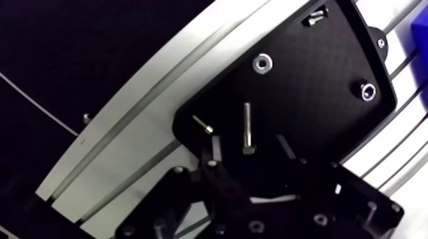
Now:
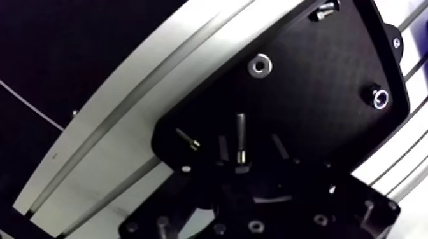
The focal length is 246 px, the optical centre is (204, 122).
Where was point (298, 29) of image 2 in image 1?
[293, 33]
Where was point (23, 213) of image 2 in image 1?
[45, 199]
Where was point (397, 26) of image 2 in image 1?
[382, 29]
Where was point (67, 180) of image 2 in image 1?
[92, 164]
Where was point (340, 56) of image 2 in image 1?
[330, 56]
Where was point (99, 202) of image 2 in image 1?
[120, 186]
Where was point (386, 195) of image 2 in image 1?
[382, 185]
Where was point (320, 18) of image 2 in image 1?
[312, 23]
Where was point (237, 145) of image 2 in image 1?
[244, 130]
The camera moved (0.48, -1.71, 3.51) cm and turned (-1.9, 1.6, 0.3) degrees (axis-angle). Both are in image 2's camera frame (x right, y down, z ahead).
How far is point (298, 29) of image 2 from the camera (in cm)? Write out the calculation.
In image 1: (293, 33)
Lens distortion: too large to triangulate
Depth: about 15.5 cm
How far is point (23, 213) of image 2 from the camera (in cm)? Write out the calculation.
In image 1: (45, 199)
Lens distortion: too large to triangulate
Depth: about 22.7 cm
